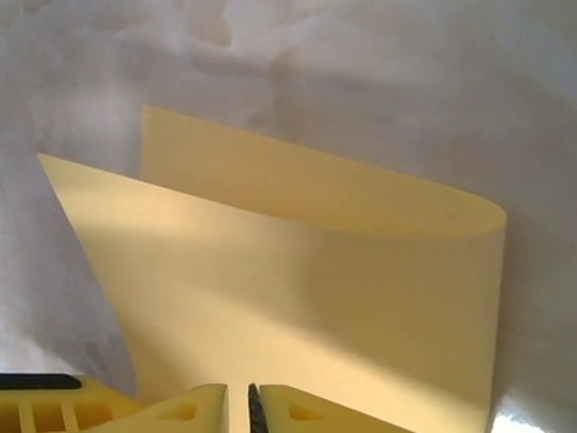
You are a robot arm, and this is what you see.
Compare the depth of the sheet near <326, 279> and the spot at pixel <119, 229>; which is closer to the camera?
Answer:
I'd say the sheet near <326, 279>.
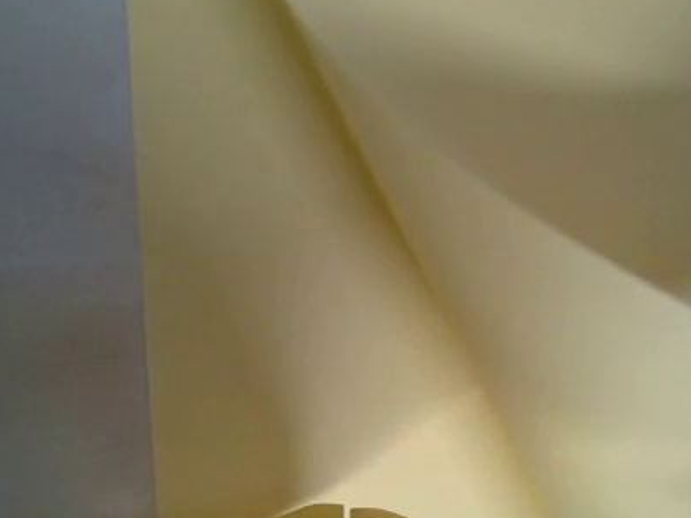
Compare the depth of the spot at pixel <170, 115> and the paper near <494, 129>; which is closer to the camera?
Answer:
I'd say the spot at pixel <170, 115>.
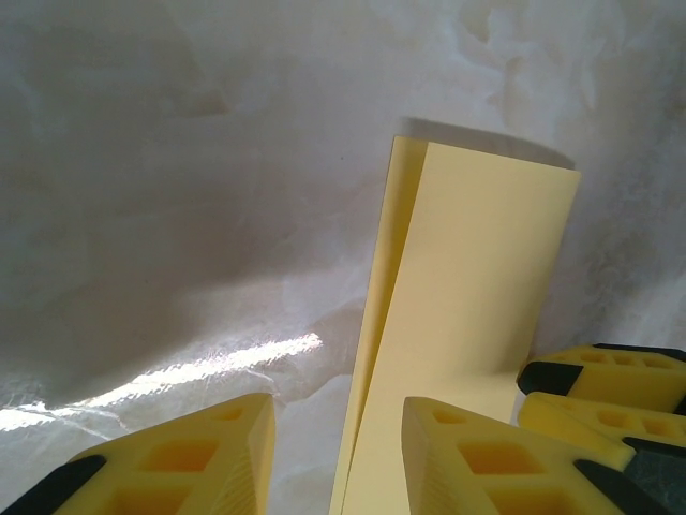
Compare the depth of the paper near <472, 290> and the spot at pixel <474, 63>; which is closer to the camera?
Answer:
I'd say the spot at pixel <474, 63>.
